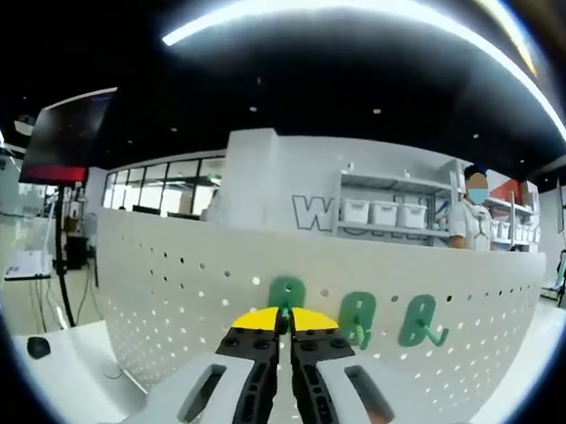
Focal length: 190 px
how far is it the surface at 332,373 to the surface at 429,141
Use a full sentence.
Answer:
The direct distance between the surface at 332,373 and the surface at 429,141 works out to 3.213 m.
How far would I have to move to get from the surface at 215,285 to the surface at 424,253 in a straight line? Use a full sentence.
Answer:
The estimated distance from the surface at 424,253 to the surface at 215,285 is 0.165 m.
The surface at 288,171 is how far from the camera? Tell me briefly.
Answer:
The depth of the surface at 288,171 is 2.794 m.
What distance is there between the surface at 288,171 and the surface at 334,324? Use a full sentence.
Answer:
Going straight from the surface at 288,171 to the surface at 334,324 covers 2.789 m.
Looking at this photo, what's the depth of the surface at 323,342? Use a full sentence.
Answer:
From the viewpoint of this photo, the surface at 323,342 is 0.067 m away.
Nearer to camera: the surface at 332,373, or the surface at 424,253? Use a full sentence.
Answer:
Out of the surface at 332,373 and the surface at 424,253, closest to the camera is the surface at 332,373.
